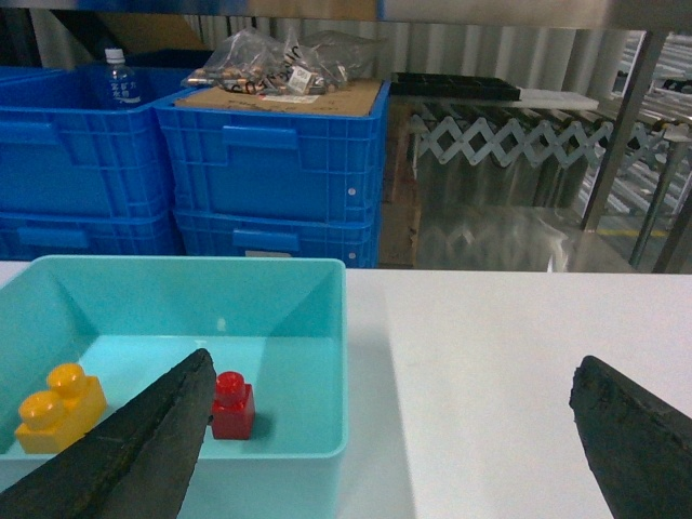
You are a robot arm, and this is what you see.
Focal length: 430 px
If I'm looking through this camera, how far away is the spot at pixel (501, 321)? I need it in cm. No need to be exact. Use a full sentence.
The spot at pixel (501, 321) has a depth from the camera of 54 cm.
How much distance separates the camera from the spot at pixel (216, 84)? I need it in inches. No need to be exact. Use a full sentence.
In camera coordinates, the spot at pixel (216, 84) has a depth of 30 in.
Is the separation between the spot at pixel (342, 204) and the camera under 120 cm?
yep
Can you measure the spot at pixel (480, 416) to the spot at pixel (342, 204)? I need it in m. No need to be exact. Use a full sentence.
The Euclidean distance from the spot at pixel (480, 416) to the spot at pixel (342, 204) measures 0.36 m.
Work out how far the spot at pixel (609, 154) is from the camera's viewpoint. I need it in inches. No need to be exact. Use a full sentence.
In this image, the depth of the spot at pixel (609, 154) is roughly 50 in.
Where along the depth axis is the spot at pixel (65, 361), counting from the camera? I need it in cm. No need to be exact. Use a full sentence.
The spot at pixel (65, 361) is at a depth of 44 cm.
